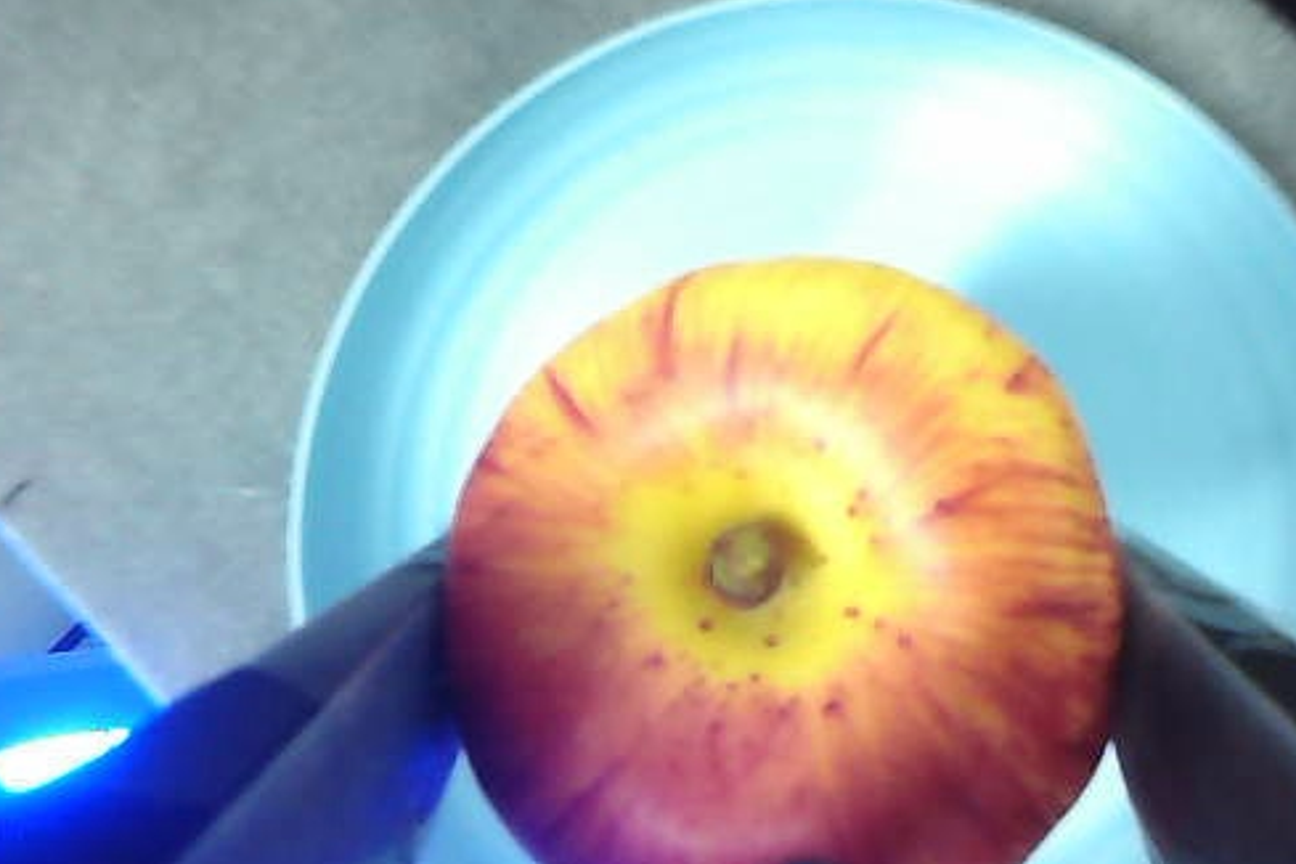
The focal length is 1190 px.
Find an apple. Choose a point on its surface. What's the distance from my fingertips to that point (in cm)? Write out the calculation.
Where the fingertips would meet: pixel (788, 558), depth ≈ 13.4 cm
Apple: pixel (783, 600), depth ≈ 10.9 cm
Ahead = object depth - fingertip depth = 10.9 - 13.4 = -2.5 cm
Right of the fingertips ≈ 0.0 cm
Down from the fingertips ≈ -0.1 cm
Straight-line distance = √(ahead² + right² + down²) = √((-2.5)² + 0.0² + (-0.1)²) = 2.5 cm
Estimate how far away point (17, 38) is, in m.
0.260
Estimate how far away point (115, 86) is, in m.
0.258
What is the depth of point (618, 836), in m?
0.106
